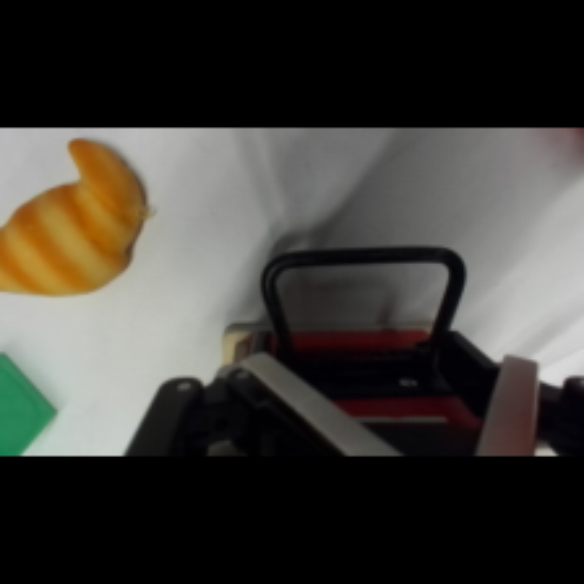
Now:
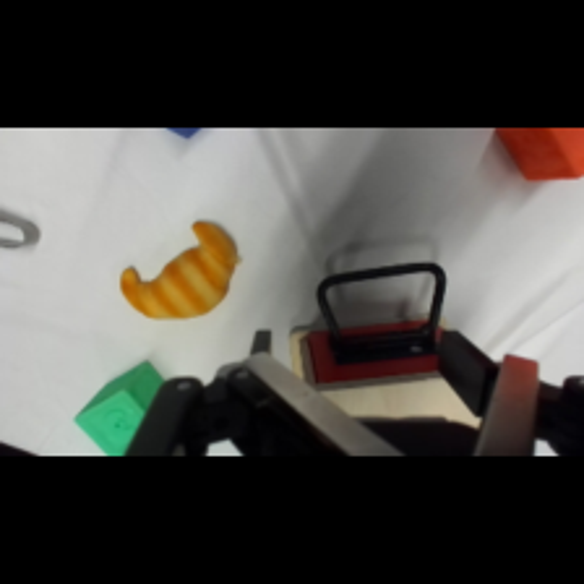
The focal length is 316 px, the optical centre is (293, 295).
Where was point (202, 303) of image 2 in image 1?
[78, 276]
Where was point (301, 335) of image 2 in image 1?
[240, 336]
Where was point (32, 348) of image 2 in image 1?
out of view
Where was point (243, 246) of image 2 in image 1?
[158, 191]
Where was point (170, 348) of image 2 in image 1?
[39, 338]
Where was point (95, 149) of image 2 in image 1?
out of view
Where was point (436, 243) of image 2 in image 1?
[448, 224]
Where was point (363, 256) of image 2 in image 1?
[342, 231]
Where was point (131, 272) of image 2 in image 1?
out of view
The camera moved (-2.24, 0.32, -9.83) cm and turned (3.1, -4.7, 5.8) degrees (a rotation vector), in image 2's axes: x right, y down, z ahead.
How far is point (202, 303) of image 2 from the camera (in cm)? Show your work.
Same point in image 1: (78, 276)
Lens distortion: small
With the camera's turn undone = (78, 276) rotated by (-3.1, 4.7, -5.8) degrees = (114, 313)
Shift in x = 114 - 202 = -88 px
Pixels from centre = 114 - 293 = -179 px
Depth = (focal length × move right - pixels from centre × move ahead) / shift = (316 × (-2.24) - (-179) × (-9.83)) / (-88) = (-707.84 - 1759.57) / (-88) = -2467.41 / (-88) = 28.0 cm
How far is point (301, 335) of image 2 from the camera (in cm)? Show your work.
Same point in image 1: (240, 336)
Lens distortion: small
With the camera's turn undone = (240, 336) rotated by (-3.1, 4.7, -5.8) degrees = (271, 357)
Shift in x = 271 - 301 = -30 px
Pixels from centre = 271 - 293 = -22 px
Depth = (focal length × move right - pixels from centre × move ahead) / shift = (316 × (-2.24) - (-22) × (-9.83)) / (-30) = (-707.84 - 216.26) / (-30) = -924.1 / (-30) = 30.8 cm
